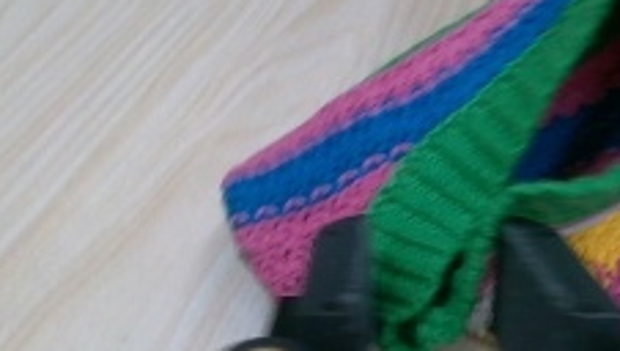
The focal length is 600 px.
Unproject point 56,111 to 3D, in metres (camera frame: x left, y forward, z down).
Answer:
(0.086, 0.218, -0.021)

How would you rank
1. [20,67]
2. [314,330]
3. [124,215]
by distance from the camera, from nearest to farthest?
[314,330] → [124,215] → [20,67]

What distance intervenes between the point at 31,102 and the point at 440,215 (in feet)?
0.57

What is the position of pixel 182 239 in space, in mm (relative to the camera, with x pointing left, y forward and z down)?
(36, 176, 19)

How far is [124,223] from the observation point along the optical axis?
18.3 cm

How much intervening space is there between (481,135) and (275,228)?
6.3cm

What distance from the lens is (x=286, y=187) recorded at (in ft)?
0.48

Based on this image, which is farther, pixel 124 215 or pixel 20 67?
pixel 20 67

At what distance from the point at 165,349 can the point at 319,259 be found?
0.269 feet

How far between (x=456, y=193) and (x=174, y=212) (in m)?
0.11

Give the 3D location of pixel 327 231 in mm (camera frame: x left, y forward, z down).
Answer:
(-3, 102, 10)

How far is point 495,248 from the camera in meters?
0.10

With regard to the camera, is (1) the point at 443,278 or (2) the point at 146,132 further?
(2) the point at 146,132

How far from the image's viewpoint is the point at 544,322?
0.08 meters

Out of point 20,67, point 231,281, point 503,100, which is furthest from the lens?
point 20,67

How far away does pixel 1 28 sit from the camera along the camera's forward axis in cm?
25.1

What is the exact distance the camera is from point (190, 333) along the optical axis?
0.16m

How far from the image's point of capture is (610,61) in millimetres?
131

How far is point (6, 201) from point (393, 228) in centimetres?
14.2

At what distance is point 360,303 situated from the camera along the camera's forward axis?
7.7 centimetres

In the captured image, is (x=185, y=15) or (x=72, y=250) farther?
(x=185, y=15)

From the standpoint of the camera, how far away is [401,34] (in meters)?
0.21

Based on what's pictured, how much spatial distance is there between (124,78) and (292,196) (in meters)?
0.11
